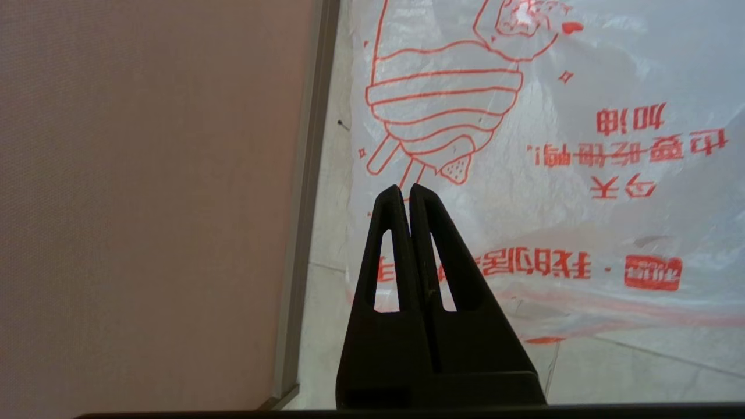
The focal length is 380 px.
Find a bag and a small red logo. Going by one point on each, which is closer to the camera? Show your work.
Bag: at (552, 108), depth ≈ 33.0 cm
Small red logo: at (653, 272), depth ≈ 29.6 cm
Depths: 29.6 < 33.0
Closer: small red logo
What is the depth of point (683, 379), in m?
0.348
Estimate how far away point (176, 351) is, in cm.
35.5
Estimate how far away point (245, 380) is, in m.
0.462
